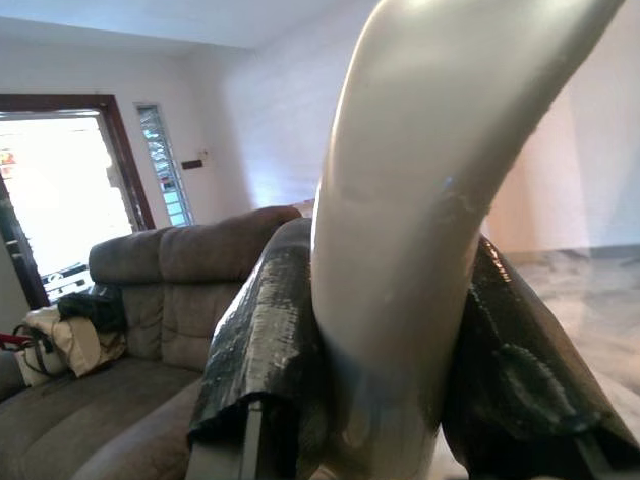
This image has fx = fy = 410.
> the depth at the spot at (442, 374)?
~6.1 cm
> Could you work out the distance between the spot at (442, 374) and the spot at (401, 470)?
~2.0 cm
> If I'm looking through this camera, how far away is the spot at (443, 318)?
~5.7 cm
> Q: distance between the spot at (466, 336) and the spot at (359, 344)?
~1.5 cm
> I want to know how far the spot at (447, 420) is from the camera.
~6.3 cm
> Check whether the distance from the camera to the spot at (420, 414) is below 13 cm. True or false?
true
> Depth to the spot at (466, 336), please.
~5.9 cm
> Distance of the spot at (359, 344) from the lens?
~5.8 cm
